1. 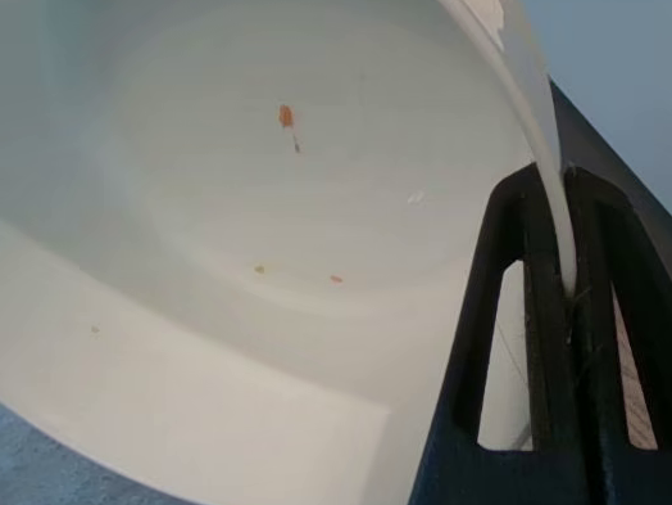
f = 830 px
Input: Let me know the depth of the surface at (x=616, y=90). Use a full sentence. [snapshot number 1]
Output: From the lens, the surface at (x=616, y=90) is about 28.2 inches away.
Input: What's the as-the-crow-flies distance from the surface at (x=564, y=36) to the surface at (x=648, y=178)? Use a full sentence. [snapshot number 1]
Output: The estimated distance from the surface at (x=648, y=178) to the surface at (x=564, y=36) is 6.2 inches.
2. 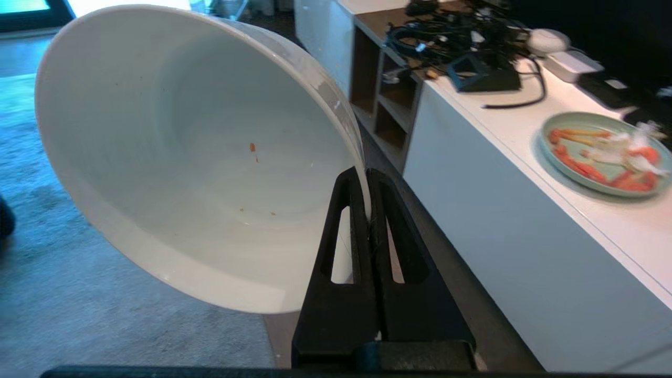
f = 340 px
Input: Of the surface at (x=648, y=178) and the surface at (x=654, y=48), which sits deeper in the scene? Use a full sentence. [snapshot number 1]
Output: For the surface at (x=648, y=178) versus the surface at (x=654, y=48), the deeper object is the surface at (x=648, y=178).
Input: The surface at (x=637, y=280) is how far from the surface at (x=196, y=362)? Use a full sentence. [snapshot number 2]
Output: The actual distance between the surface at (x=196, y=362) and the surface at (x=637, y=280) is close to 31.7 inches.
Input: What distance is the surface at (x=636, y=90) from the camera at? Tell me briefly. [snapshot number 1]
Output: The depth of the surface at (x=636, y=90) is 27.1 inches.
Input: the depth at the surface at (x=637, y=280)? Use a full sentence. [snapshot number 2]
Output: The z-distance from the camera to the surface at (x=637, y=280) is 16.8 inches.
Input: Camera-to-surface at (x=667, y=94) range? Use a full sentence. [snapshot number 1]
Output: Along the camera's viewing axis, the surface at (x=667, y=94) is 25.2 inches out.
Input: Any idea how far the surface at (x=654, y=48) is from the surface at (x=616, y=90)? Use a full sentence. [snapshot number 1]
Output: The distance from the surface at (x=654, y=48) to the surface at (x=616, y=90) is 3.7 inches.
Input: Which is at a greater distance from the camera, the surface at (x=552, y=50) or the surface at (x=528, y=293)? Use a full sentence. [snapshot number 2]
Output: Of the surface at (x=552, y=50) and the surface at (x=528, y=293), the one sitting further away is the surface at (x=552, y=50).
